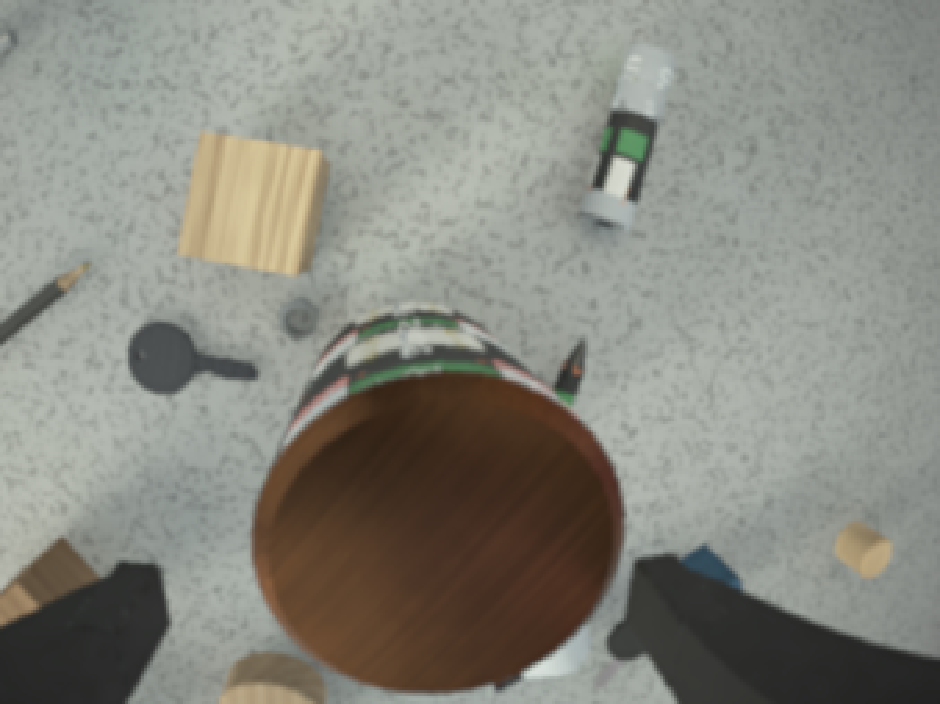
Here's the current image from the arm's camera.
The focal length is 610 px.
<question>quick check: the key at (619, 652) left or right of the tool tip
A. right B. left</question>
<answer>A. right</answer>
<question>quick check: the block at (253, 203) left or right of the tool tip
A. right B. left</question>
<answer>B. left</answer>
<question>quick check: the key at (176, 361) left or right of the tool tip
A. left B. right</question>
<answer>A. left</answer>
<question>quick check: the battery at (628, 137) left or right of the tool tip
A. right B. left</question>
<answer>A. right</answer>
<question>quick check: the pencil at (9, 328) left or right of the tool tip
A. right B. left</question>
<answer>B. left</answer>
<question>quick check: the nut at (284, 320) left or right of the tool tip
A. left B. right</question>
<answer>A. left</answer>
